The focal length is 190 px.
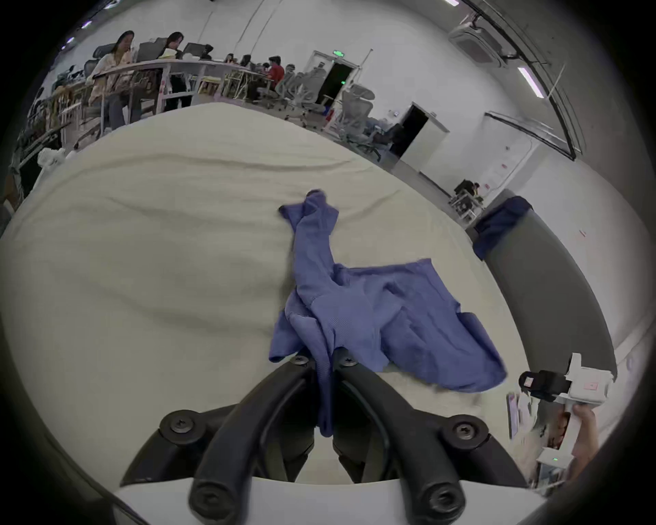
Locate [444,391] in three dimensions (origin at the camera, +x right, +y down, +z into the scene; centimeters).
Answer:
(21.3, 23.6, 26.4)

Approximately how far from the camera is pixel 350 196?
1.832ft

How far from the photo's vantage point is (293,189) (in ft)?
1.439

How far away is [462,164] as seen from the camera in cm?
579.2

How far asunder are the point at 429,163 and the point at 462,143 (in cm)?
163.8

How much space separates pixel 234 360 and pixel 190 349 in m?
0.051

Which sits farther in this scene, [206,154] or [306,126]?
[306,126]

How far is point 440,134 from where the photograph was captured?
17.044 ft

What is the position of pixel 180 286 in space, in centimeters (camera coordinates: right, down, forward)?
(-18.1, 2.8, 19.3)

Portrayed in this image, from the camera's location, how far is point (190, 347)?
16.2cm

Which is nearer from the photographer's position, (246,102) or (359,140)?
(359,140)

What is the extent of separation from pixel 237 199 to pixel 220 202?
0.113ft

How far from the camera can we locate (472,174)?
19.476ft

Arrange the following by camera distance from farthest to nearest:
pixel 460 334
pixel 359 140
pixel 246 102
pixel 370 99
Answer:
pixel 246 102 → pixel 359 140 → pixel 370 99 → pixel 460 334

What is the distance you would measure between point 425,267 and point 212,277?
49.2 centimetres

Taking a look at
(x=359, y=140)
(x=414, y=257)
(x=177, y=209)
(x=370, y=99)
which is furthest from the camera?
(x=359, y=140)

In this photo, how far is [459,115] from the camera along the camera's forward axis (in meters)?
4.472

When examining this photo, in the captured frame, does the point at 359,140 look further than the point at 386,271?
Yes

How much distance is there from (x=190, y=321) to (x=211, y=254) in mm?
101

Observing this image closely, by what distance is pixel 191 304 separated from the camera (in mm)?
189

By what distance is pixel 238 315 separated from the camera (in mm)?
212

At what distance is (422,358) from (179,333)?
33.1cm

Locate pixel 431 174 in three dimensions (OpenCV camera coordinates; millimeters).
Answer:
(4011, -3464, 6381)
